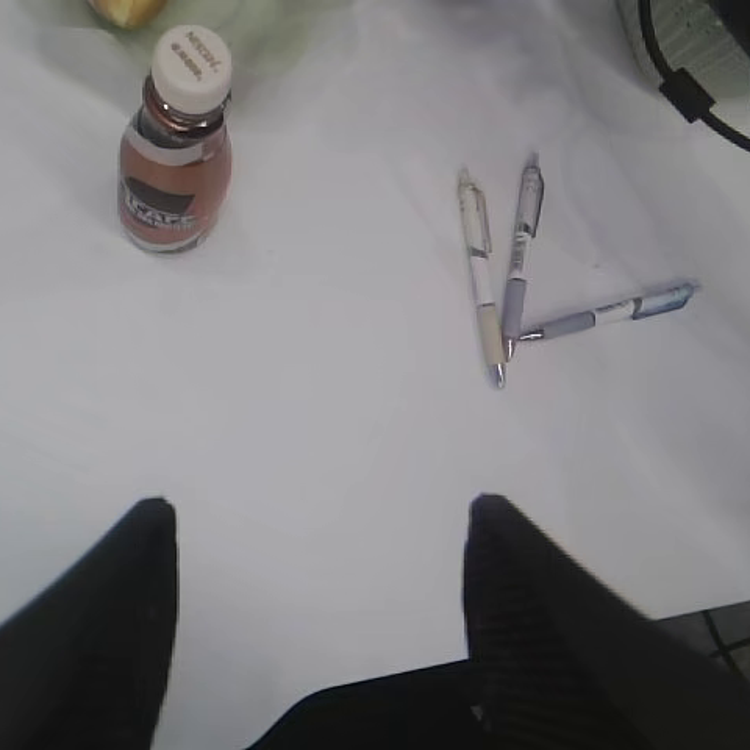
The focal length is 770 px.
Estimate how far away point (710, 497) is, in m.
0.52
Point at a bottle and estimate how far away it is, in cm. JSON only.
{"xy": [174, 147], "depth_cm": 34.7}
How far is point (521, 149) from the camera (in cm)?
53.6
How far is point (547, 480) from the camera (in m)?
0.49
